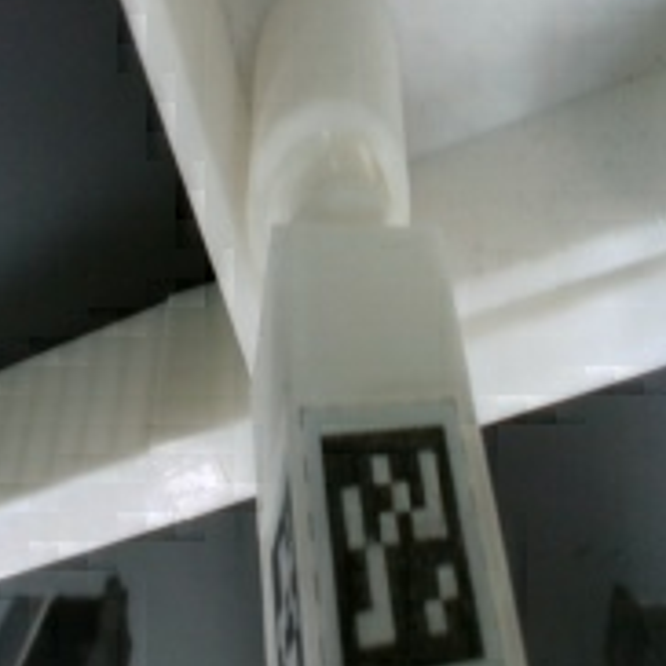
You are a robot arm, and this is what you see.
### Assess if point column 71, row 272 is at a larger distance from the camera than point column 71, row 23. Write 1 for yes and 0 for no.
1

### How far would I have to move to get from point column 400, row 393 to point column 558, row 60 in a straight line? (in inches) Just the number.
2.8

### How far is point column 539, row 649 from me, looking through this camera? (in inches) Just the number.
11.3

